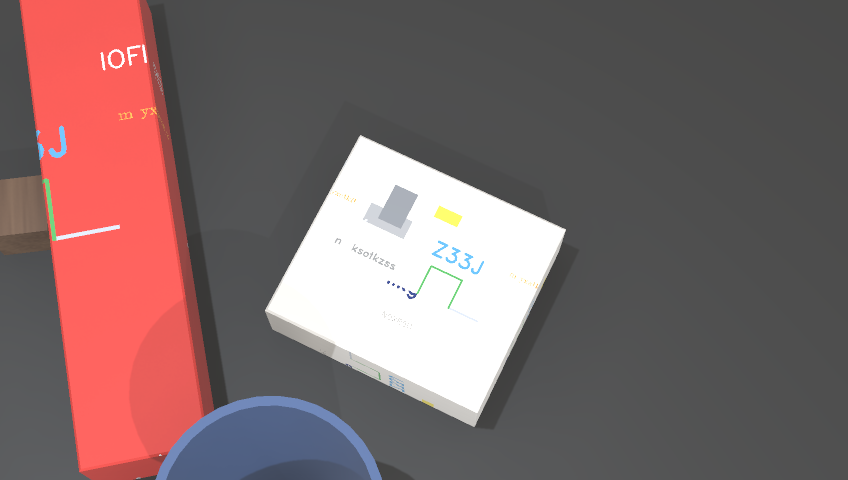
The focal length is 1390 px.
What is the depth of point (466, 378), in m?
0.493
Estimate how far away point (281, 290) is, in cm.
50.2
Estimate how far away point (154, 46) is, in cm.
55.5
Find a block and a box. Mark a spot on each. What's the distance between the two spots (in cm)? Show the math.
Block: at (23, 216), depth ≈ 51.8 cm
Box: at (415, 279), depth ≈ 50.4 cm
Gap across the image ≈ 14.8 cm
Depth gap = 51.8 - 50.4 = 1.4 cm
Total distance = √(gap across the image² + depth gap²) = √(14.8² + 1.4²) = 14.9 cm
